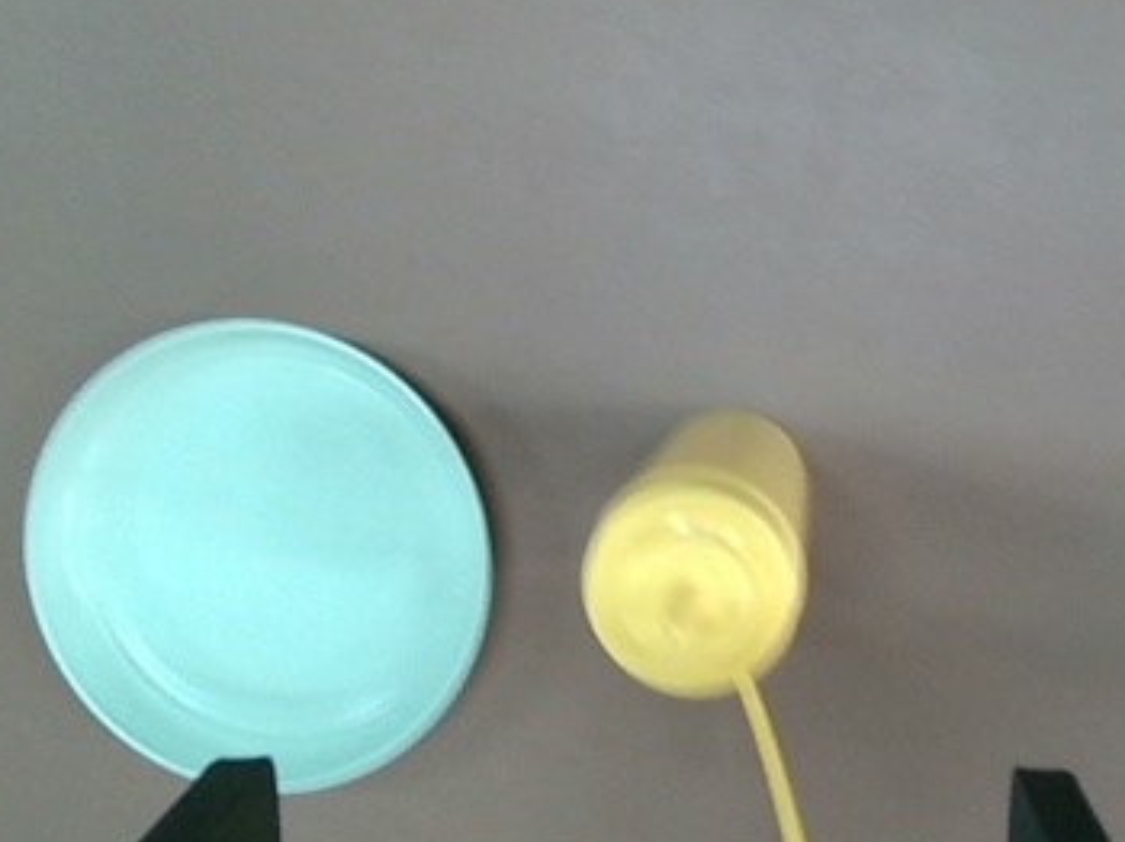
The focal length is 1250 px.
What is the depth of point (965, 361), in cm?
51.2
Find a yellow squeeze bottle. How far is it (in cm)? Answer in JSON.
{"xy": [699, 564], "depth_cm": 35.0}
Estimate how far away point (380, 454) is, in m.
0.522
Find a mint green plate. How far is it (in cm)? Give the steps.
Pixel: (255, 531)
Opposite edges: (25, 515), (489, 588)
Span in the image = sqrt((489 - 25)^2 + (588 - 515)^2) = 470 px
Actual span ≈ 19.9 cm
Depth = focal length * actual span / span in the image = 1250 * 19.9 / 470 = 52.9 cm
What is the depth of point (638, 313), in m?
0.520
